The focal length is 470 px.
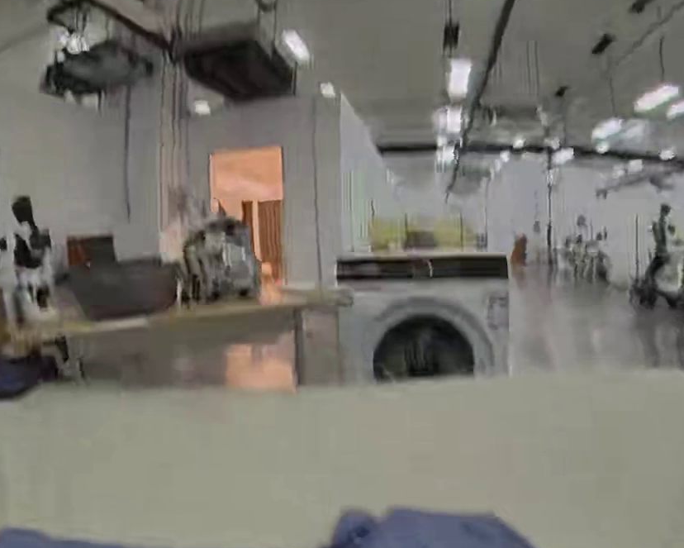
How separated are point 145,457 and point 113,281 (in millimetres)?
689

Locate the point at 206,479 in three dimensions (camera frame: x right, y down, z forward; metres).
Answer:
(-0.203, 0.280, 0.611)

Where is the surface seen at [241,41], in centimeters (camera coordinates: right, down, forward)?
(-125.0, -272.8, 513.8)

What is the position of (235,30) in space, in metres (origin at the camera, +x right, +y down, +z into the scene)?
(-1.339, -2.865, 5.107)

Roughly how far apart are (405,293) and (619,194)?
7069mm

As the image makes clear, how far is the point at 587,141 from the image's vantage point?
23.650 ft

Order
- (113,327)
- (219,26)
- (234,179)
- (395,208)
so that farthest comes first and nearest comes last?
(395,208), (234,179), (219,26), (113,327)

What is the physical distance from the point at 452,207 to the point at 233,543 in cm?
780.1

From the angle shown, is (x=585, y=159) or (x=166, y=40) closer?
(x=166, y=40)

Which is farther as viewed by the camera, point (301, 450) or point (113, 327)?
point (113, 327)

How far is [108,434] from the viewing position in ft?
2.628

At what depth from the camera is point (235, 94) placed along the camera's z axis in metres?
6.389

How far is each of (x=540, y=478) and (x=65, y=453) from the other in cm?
78.0

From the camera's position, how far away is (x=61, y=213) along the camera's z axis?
530.5 centimetres

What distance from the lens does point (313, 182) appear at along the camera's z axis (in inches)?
261.73

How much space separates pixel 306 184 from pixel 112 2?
3623mm

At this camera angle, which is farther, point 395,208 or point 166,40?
point 395,208

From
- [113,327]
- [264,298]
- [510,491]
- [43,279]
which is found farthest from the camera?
[43,279]

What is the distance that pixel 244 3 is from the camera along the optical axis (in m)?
6.729

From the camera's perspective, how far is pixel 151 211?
623.1cm

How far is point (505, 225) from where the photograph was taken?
7515 millimetres

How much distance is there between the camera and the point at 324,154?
6614 mm

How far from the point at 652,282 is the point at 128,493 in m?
6.926
